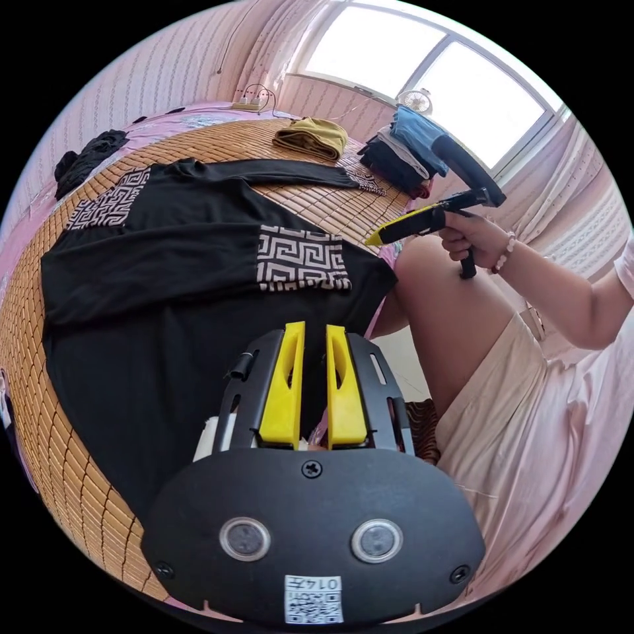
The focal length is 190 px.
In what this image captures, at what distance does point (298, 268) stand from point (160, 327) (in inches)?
6.84

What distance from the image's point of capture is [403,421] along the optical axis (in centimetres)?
6.6

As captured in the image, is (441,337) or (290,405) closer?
(290,405)

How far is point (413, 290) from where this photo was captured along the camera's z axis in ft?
1.08

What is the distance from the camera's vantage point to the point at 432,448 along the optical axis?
224mm

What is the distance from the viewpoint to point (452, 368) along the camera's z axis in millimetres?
235

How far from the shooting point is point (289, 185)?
1.065 feet

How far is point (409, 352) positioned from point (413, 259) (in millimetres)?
747

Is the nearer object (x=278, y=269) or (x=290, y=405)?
(x=290, y=405)

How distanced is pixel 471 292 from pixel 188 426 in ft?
1.31

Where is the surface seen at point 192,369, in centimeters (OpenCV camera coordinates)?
(-12.2, 4.4, 15.1)

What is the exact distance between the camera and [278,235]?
239 millimetres

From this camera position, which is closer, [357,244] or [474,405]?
[474,405]

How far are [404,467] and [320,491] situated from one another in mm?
27

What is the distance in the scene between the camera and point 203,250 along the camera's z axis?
7.69 inches

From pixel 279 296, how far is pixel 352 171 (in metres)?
0.55

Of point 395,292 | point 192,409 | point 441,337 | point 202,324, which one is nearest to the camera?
point 192,409

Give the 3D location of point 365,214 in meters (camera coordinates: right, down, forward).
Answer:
(0.103, -0.245, 0.369)

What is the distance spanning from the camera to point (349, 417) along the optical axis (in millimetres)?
67

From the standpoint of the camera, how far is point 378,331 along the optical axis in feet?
1.61

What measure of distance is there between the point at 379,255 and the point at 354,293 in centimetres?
14.6

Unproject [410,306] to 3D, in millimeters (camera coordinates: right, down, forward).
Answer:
(179, -34, 340)

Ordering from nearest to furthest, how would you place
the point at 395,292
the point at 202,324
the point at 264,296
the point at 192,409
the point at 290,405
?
1. the point at 290,405
2. the point at 192,409
3. the point at 202,324
4. the point at 264,296
5. the point at 395,292
